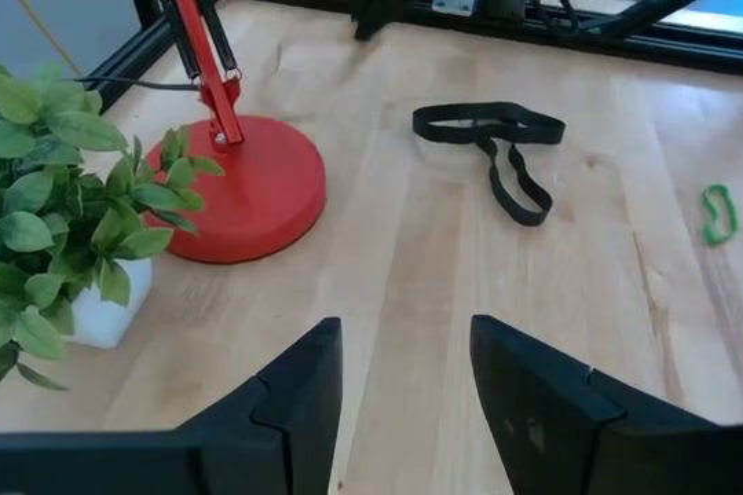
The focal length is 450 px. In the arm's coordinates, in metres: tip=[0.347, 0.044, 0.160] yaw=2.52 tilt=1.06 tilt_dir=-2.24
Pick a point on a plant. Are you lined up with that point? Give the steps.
Plant: at (30, 226)
Where the gripper would land, going straight down: (359, 492)
Error right in the image ≈ -0.133 m
Error up in the image ≈ 0.059 m
Image right, in the arm's axes = (cos(yaw), sin(yaw)) = (cos(2.52), sin(2.52)) = (-0.813, 0.582)
Image up, in the arm's axes = (-sin(yaw), cos(yaw)) = (-0.582, -0.813)
Move = error right × image right + error up × image up = -0.133 × (-0.813, 0.582) + 0.059 × (-0.582, -0.813) = (0.074, -0.125) m
Goal = tip + move = (0.347, 0.044) + (0.074, -0.125) = (0.421, -0.081) m
Length of the move = √(0.074² + (-0.125)²) = 0.145 m
Lined up (within 0.02 m)? 0.145 ≥ 0.02, so no
